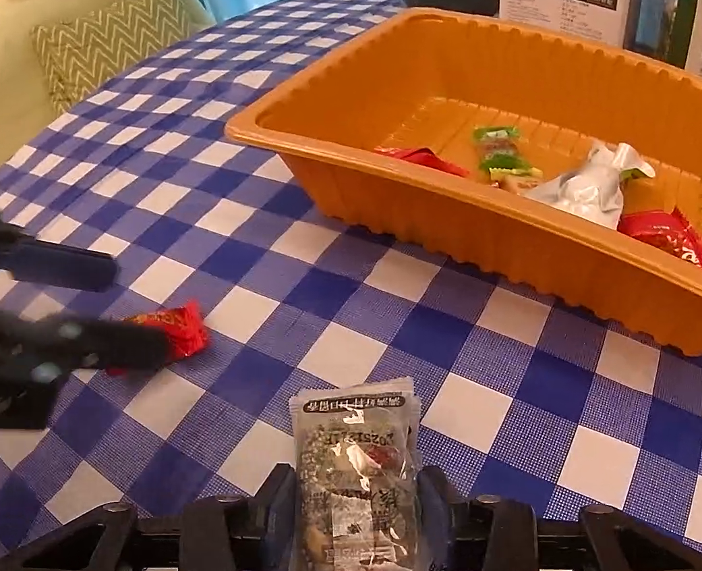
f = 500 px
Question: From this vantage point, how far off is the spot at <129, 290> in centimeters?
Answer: Roughly 25.1cm from the viewpoint.

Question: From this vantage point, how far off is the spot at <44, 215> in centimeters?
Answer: Roughly 31.7cm from the viewpoint.

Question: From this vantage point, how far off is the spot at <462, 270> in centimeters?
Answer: Roughly 23.9cm from the viewpoint.

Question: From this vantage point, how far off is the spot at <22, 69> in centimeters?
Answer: Roughly 101.3cm from the viewpoint.

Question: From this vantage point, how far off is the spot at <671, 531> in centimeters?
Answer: Roughly 14.0cm from the viewpoint.

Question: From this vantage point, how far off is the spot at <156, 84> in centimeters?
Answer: Roughly 45.9cm from the viewpoint.

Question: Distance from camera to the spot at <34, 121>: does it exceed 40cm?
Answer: yes

